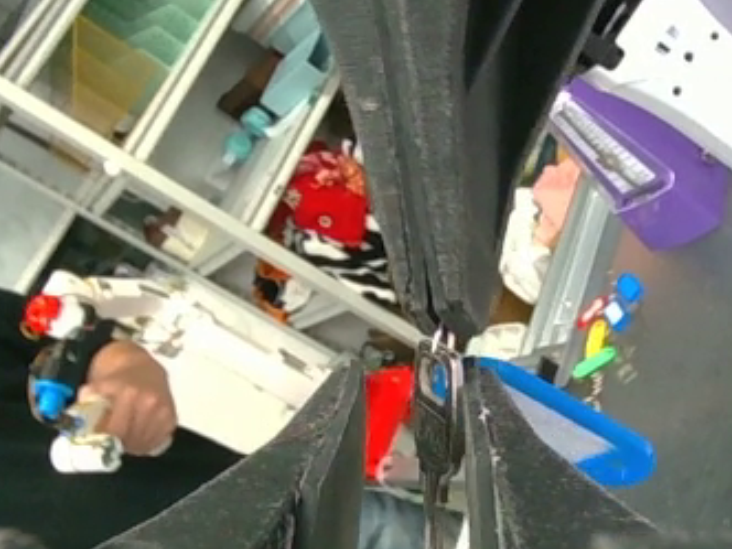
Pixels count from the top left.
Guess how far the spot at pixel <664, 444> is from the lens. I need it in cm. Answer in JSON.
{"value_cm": 73.5}

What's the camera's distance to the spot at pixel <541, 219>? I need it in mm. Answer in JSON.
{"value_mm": 2083}

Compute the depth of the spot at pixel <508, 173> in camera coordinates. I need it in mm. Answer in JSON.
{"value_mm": 147}

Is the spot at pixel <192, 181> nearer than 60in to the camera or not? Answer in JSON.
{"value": false}

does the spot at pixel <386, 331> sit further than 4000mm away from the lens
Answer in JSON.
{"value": false}

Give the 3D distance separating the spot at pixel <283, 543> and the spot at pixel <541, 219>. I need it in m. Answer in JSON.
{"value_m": 2.060}

